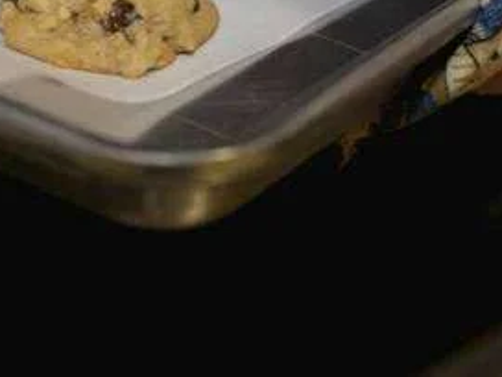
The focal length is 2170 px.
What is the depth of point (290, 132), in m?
0.579
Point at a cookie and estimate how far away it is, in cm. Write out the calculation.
Pixel: (104, 12)
Endpoints: (0, 4), (218, 21)
Size in pixels = √((218 - 0)² + (21 - 4)²) = 219 px
Physical size ≈ 6.8 cm
Depth = focal length × physical size / size in pixels = 2170 × 6.8 / 219 = 67.4 cm
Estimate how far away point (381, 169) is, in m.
0.874
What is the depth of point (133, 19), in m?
0.664
